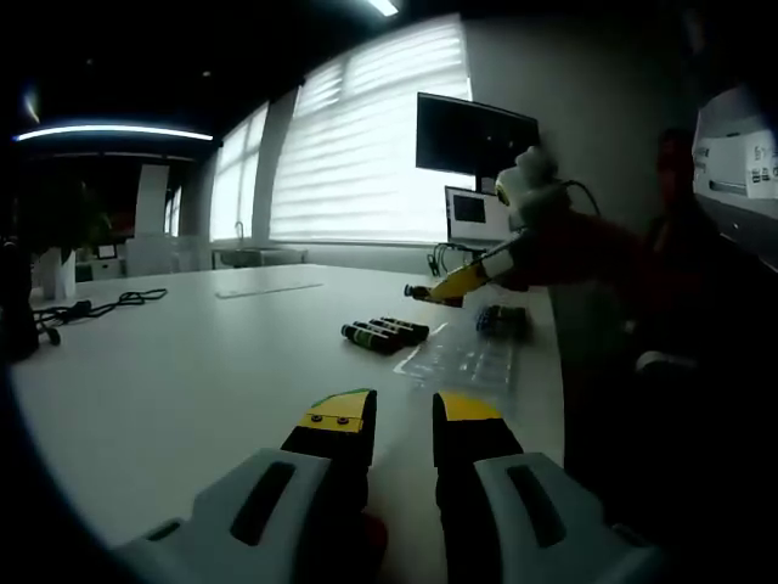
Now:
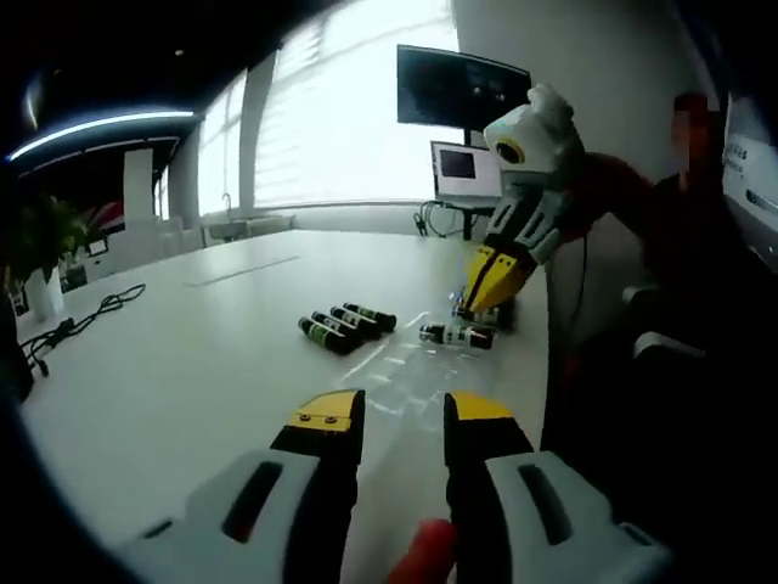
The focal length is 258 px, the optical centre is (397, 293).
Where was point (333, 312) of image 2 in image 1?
[372, 324]
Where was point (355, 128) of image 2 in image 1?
[372, 170]
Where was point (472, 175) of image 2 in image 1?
[482, 220]
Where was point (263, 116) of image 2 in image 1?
[282, 150]
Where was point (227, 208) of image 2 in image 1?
[239, 237]
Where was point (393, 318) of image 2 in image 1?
[426, 328]
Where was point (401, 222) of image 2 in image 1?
[414, 262]
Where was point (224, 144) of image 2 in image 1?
[240, 173]
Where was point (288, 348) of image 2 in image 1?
[330, 352]
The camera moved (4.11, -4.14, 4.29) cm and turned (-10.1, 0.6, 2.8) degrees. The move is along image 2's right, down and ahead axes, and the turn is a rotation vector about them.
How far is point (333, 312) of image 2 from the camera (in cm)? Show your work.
Match in image 1: (372, 324)
Lens distortion: small
With the camera's turn undone = (372, 324) rotated by (10.1, -0.6, -2.8) degrees = (370, 280)
Shift in x = 370 - 333 = 37 px
Pixels from centre = 370 - 397 = -27 px
Depth = (focal length * move right - pixels from centre * move ahead) / shift = (258 * 4.11 - (-27) * 4.29) / 37 = (1060.38 - (-115.83)) / 37 = 1176.21 / 37 = 31.8 cm
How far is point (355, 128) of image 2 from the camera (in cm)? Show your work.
Match in image 1: (372, 170)
Lens distortion: too large to triangulate
Depth by eye ≈ 156.2 cm
